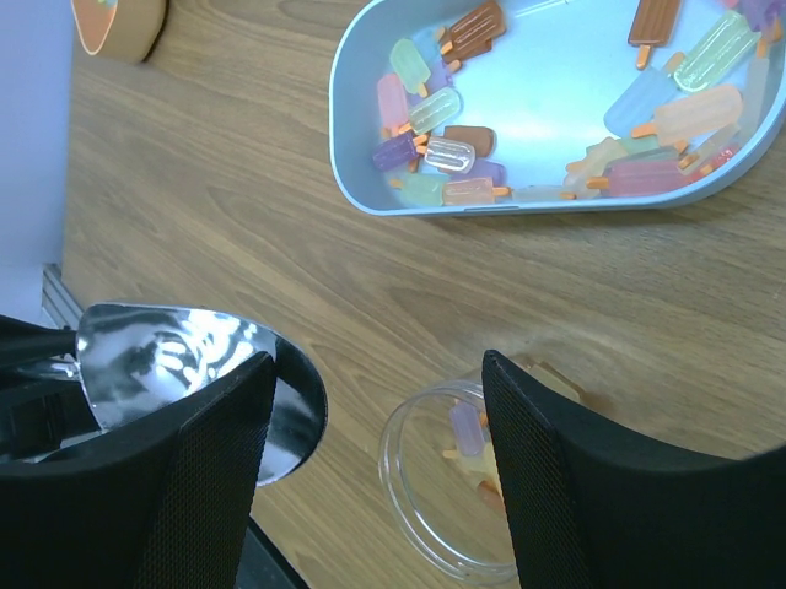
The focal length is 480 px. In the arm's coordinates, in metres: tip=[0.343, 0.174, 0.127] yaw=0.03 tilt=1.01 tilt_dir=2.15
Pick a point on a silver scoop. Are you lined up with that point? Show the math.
Silver scoop: pixel (145, 356)
Where the gripper would land, going straight down: (532, 324)
Offset right in the picture ≈ -0.078 m
Offset up in the picture ≈ -0.002 m
Picture right, in the arm's axes = (cos(yaw), sin(yaw)) = (cos(0.03), sin(0.03)) = (1.000, 0.030)
Picture up, in the arm's axes = (-sin(yaw), cos(yaw)) = (-0.030, 1.000)
Move = offset right * picture right + offset up * picture up = -0.078 * (1.000, 0.030) + (-0.002) * (-0.030, 1.000) = (-0.078, -0.004) m
New position = tip + move = (0.343, 0.174) + (-0.078, -0.004) = (0.265, 0.170) m
Distance to move = sqrt((-0.078)^2 + (-0.004)^2) = 0.078 m
Lined up (within 0.02 m)? 0.078 >= 0.02, so no
